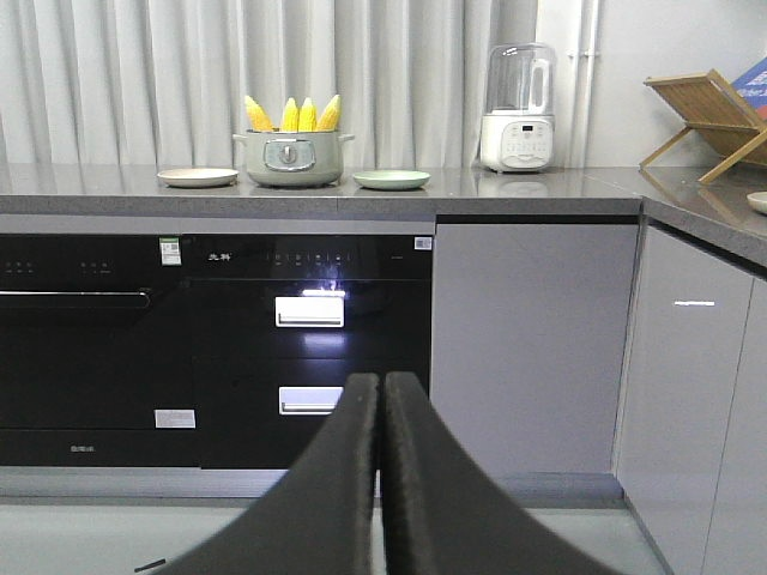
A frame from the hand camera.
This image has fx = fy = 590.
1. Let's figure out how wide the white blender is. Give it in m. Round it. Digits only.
0.2
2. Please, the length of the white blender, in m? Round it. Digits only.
0.4
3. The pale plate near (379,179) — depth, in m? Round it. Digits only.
1.4
